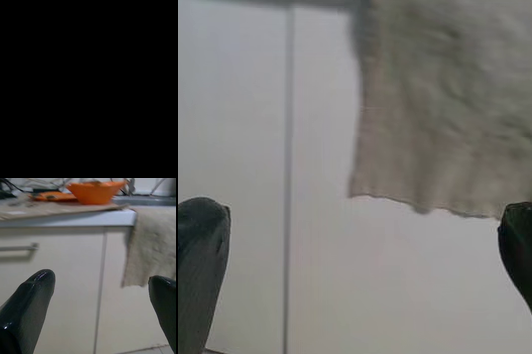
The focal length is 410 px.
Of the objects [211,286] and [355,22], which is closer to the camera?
[211,286]

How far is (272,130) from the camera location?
0.451 meters

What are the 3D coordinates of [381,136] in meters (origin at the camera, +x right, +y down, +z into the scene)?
(0.027, -0.043, 0.423)

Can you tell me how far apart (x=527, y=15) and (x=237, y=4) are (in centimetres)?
25.2

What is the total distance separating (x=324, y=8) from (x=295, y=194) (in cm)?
22.9

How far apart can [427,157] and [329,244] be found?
19.9cm

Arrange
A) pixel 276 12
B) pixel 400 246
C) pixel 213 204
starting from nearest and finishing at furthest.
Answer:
pixel 213 204 < pixel 276 12 < pixel 400 246

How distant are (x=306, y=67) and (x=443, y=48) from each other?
135 mm

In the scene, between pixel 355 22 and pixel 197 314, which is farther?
pixel 355 22

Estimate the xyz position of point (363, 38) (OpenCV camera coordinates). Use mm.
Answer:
(7, -128, 369)

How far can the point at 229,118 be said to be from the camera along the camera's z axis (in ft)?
1.472

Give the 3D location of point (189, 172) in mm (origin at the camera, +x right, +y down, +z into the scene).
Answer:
(-213, -7, 504)

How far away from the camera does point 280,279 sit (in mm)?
610

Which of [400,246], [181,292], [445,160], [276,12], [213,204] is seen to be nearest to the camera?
[181,292]

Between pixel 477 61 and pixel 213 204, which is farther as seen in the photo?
pixel 477 61

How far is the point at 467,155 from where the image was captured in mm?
410

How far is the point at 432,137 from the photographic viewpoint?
0.406 m

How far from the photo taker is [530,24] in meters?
0.323

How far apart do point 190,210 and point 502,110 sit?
335mm

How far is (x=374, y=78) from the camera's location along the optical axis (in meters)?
0.382

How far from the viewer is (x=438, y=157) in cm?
42.1

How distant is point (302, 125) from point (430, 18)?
0.584 ft

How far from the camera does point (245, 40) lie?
1.284ft
